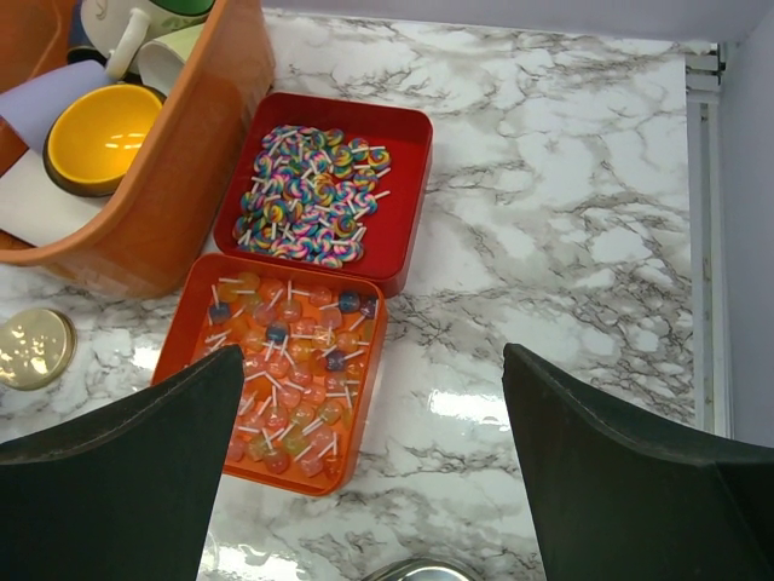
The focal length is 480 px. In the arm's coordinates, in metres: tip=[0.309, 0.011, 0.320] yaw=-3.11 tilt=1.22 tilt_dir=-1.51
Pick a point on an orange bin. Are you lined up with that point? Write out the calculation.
Orange bin: pixel (189, 341)
Spot straight below the gripper: (408, 427)
Gap right in the image: about -0.208 m
Gap up in the image: about 0.080 m
Image right, in the arm's axes = (cos(yaw), sin(yaw)) = (cos(-3.11), sin(-3.11)) = (-1.000, -0.032)
Image up, in the arm's axes = (-sin(yaw), cos(yaw)) = (0.032, -1.000)
Move = gap right * image right + gap up * image up = -0.208 * (-1.000, -0.032) + 0.080 * (0.032, -1.000) = (0.211, -0.073) m
New position = tip + move = (0.309, 0.011) + (0.211, -0.073) = (0.520, -0.062) m
Distance to move = sqrt(0.211^2 + (-0.073)^2) = 0.223 m
Lined up (within 0.02 m)? 0.223 >= 0.02, so no
